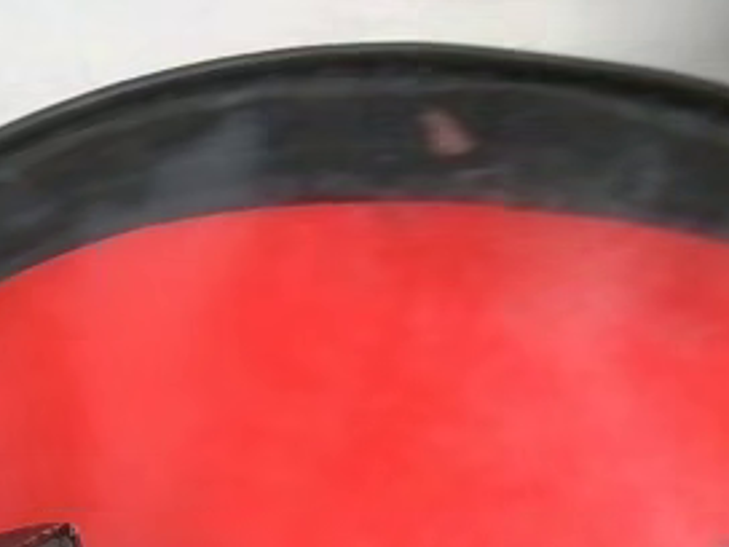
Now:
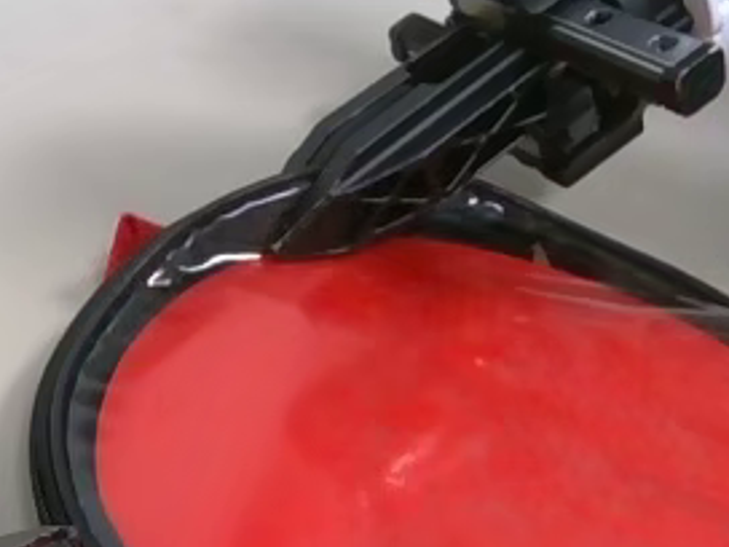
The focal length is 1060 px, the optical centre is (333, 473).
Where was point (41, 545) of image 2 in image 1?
on the gripper
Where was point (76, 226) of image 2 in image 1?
out of view
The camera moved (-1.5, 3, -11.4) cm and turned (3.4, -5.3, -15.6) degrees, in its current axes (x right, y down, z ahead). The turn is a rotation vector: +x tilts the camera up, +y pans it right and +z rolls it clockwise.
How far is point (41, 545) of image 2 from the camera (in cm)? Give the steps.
Match in image 1: it moves with the camera, so can't triangulate
Depth ≈ 9.4 cm
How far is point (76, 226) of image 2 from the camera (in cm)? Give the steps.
Match in image 1: out of view, so can't triangulate
Depth ≈ 24.8 cm
